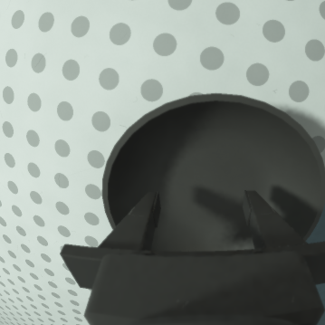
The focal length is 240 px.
What's the distance to the spot at pixel (32, 297) from the camera position, in centimetres? -> Along the camera's viewing axis, the spot at pixel (32, 297) is 25.5 centimeters out.
What's the distance to the spot at pixel (85, 302) from the camera position, in centimetres? -> Along the camera's viewing axis, the spot at pixel (85, 302) is 22.8 centimeters out.
What's the distance to the bowl near (214, 171) from the camera position, in centimetres? -> Along the camera's viewing axis, the bowl near (214, 171) is 13.0 centimeters out.
What's the distance to the spot at pixel (21, 18) from the camera position, in centimetres? -> Along the camera's viewing axis, the spot at pixel (21, 18) is 11.3 centimeters out.
What's the distance to the spot at pixel (238, 216) from the camera position, in centimetres? -> Along the camera's viewing axis, the spot at pixel (238, 216) is 14.1 centimeters out.
What's the distance to the spot at pixel (51, 62) from the camera position, in centimetres? -> Along the camera's viewing axis, the spot at pixel (51, 62) is 12.2 centimeters out.
Could you tell me how far apart the bowl near (214, 171) and the spot at pixel (85, 302) really are, in centimetres? -> The segment joining the bowl near (214, 171) and the spot at pixel (85, 302) has a length of 21.4 centimeters.
